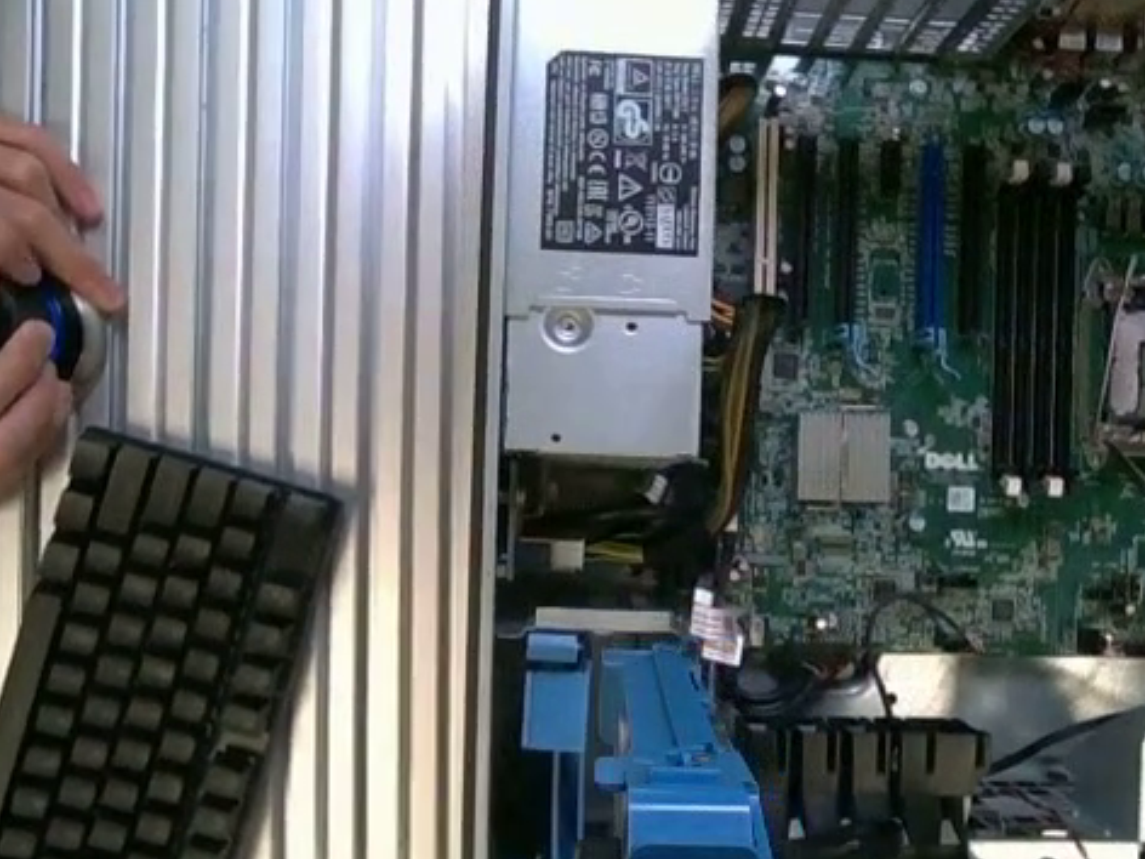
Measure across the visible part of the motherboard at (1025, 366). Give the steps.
Physical size ≈ 28.7 cm
Edges: (1021, 653), (1030, 66)
Size in pixels = √((1030 − 1021)² + (653 − 66)²) = 587 px
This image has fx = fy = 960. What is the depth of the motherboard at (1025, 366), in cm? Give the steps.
Distance = focal length × physical size / size in pixels = 960 × 28.7 / 587 = 46.9 cm
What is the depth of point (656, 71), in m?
0.307
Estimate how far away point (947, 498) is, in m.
0.462
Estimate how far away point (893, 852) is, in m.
0.385
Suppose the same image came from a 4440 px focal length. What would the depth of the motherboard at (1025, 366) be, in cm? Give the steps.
Distance = focal length × physical size / size in pixels = 4440 × 28.7 / 587 = 217.1 cm
